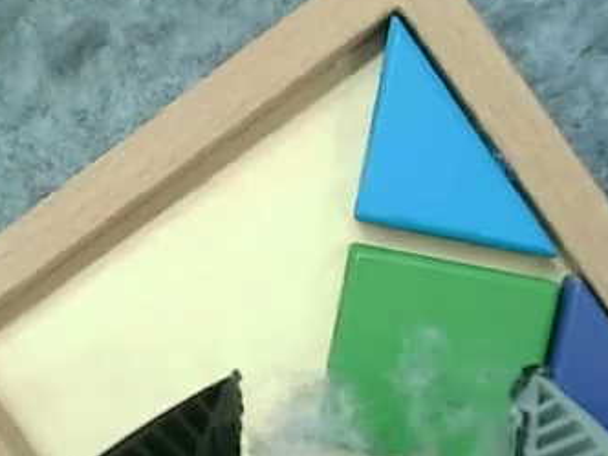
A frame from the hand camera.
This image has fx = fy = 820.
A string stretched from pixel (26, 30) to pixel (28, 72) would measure 0.8 cm.
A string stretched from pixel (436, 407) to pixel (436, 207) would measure 3.3 cm.
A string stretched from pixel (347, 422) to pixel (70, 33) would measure 8.6 cm.
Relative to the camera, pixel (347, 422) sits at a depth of 13.9 cm.
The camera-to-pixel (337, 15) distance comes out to 13.8 cm.
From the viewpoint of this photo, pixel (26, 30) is 15.3 cm away.
